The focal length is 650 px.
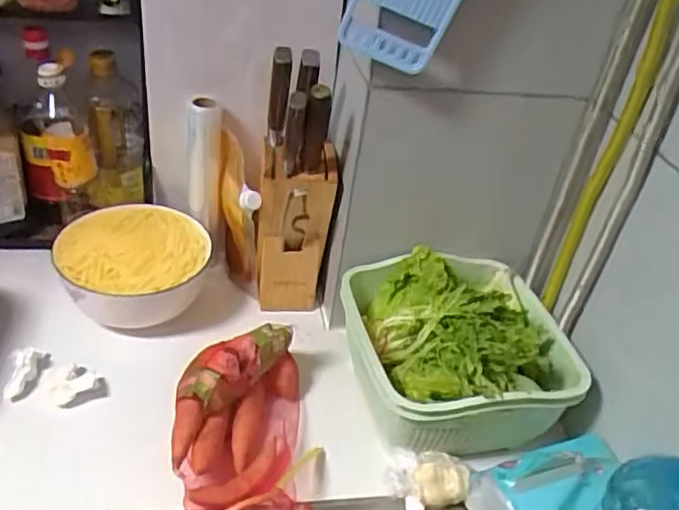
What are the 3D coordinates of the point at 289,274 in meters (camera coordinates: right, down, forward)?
(-0.069, 0.027, 0.891)

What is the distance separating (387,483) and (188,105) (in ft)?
1.756

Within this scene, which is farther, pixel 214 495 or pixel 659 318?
pixel 659 318

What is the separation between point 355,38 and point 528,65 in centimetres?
20.4

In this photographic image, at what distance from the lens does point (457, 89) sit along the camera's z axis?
2.292 feet

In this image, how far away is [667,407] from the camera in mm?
702

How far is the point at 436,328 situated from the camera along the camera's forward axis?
729 mm

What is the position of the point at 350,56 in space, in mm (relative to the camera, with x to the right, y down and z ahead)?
(11, -202, 667)

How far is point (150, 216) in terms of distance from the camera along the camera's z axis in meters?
0.883

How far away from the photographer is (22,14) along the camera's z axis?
0.765 metres

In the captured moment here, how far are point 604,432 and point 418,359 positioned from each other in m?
0.216

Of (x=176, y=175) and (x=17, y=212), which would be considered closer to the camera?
(x=17, y=212)

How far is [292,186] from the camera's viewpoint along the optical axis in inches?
30.69

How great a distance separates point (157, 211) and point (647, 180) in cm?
59.6

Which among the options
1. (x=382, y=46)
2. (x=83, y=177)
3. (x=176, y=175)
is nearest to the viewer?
(x=382, y=46)

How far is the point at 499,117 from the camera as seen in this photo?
0.759 meters

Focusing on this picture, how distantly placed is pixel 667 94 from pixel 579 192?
146 mm

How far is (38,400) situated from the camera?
0.726m

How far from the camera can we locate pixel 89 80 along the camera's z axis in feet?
2.763

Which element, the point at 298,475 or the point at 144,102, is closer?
the point at 298,475

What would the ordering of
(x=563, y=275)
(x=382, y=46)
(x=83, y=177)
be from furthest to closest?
(x=83, y=177) → (x=563, y=275) → (x=382, y=46)

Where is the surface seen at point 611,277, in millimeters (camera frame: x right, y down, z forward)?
(294, 24, 728)

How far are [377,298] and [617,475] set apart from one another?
336mm
